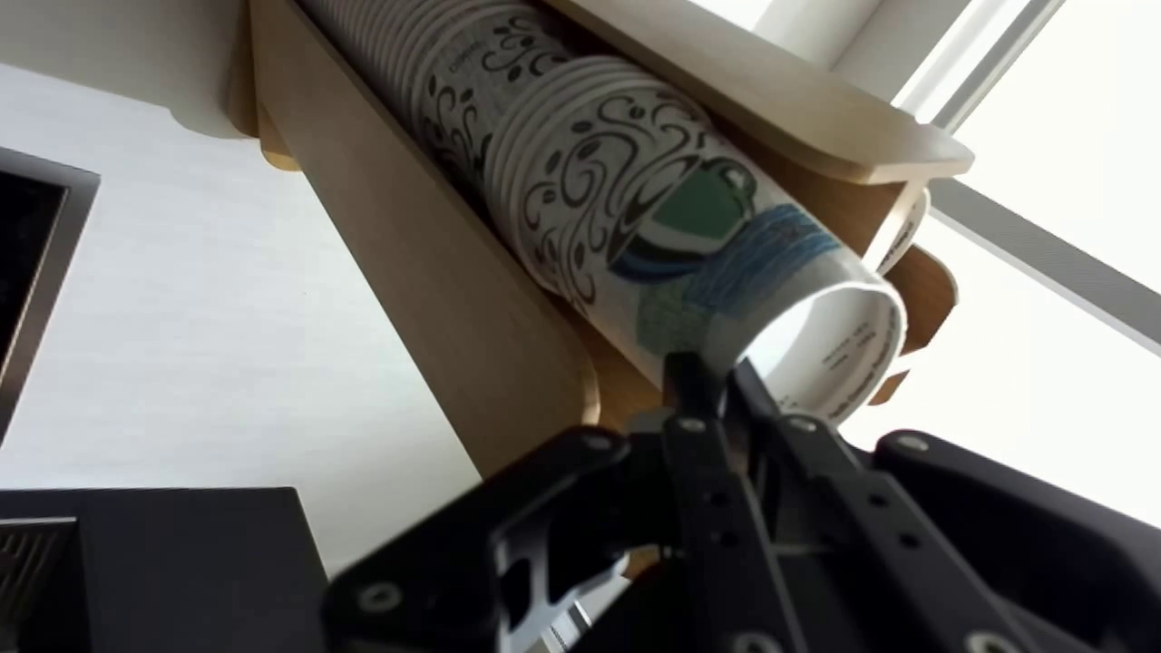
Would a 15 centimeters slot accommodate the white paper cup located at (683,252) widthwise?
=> yes
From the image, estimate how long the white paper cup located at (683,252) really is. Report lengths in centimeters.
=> 12.8
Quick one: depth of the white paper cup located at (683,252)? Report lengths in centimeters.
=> 18.1
